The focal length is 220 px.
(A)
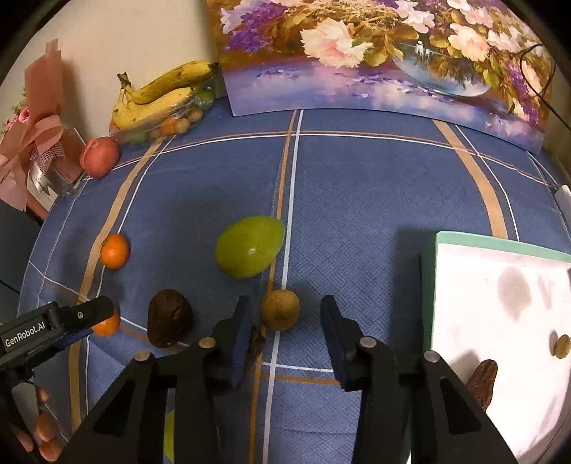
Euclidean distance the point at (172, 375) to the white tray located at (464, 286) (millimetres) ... 186
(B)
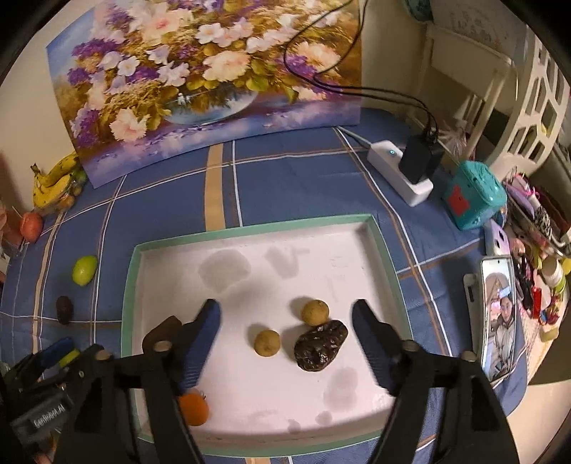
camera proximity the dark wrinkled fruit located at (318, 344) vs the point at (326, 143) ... dark wrinkled fruit located at (318, 344)
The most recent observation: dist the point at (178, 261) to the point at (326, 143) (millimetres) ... 301
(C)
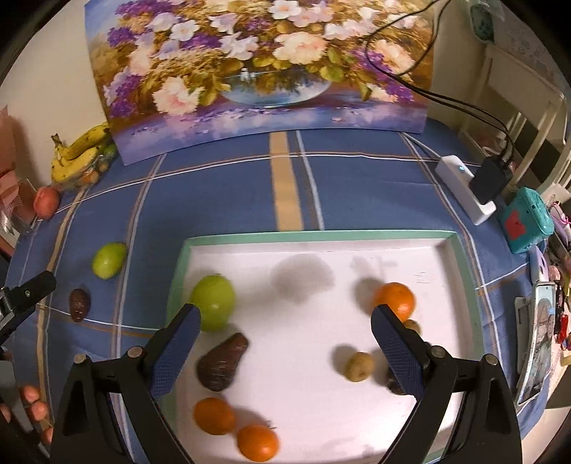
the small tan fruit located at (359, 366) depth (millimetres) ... 144
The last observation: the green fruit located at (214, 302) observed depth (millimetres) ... 164
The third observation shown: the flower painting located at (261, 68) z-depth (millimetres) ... 241
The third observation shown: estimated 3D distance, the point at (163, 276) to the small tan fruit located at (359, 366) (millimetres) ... 210
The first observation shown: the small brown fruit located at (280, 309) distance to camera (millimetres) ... 124
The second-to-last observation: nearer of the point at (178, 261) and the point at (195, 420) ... point at (195, 420)
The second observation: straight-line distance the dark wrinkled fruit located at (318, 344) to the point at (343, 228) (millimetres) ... 138
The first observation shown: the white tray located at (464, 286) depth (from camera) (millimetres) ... 121
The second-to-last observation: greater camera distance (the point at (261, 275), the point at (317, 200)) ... point at (317, 200)
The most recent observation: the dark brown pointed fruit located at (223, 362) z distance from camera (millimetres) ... 147
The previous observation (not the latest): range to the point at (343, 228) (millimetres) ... 252
